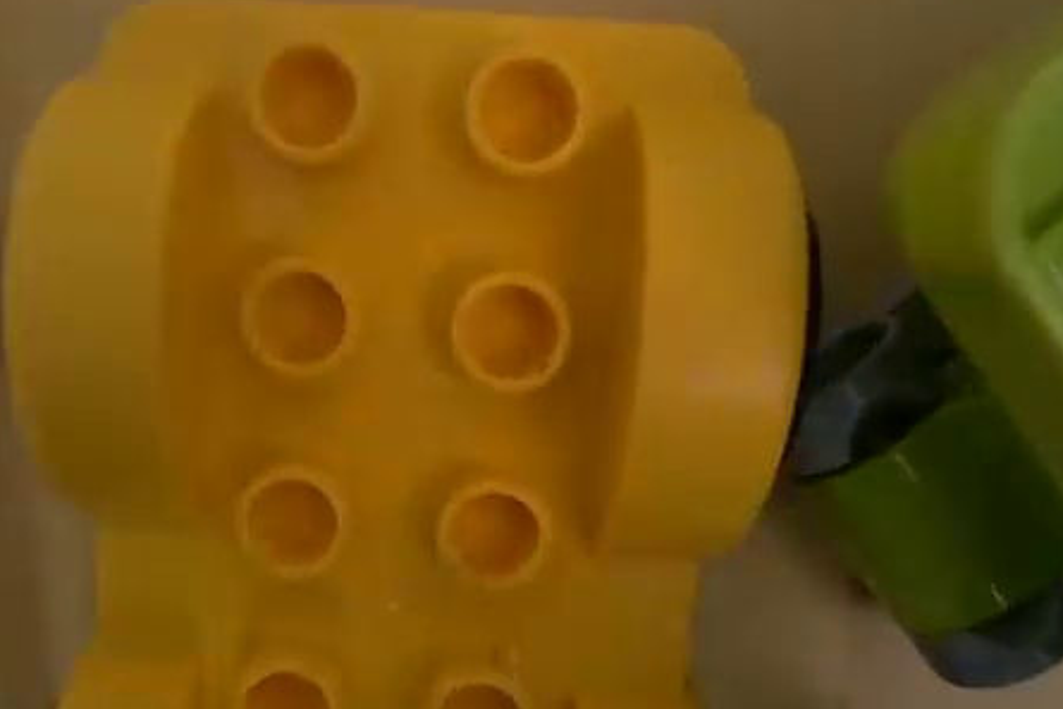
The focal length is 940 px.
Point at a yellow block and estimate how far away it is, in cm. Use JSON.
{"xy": [404, 309], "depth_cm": 6.8}
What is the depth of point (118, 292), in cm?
6.1
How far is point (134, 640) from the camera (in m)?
0.074
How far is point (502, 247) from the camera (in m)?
0.066
